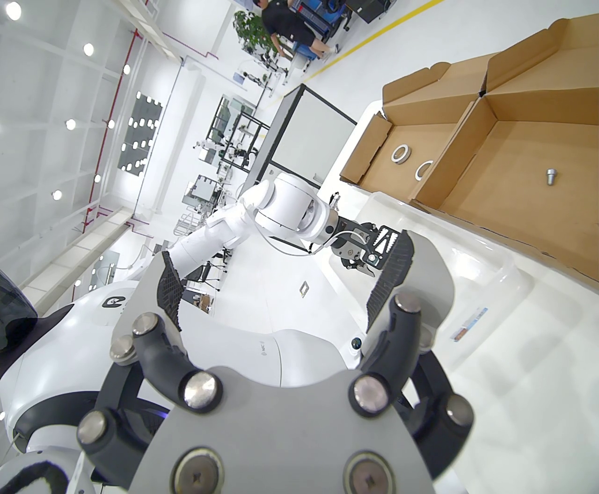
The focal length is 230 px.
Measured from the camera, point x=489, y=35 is 1.17 meters away.
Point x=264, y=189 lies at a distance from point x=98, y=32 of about 6.12 meters.
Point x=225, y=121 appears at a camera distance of 5.02 meters.
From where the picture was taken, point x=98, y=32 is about 3.74 meters away.
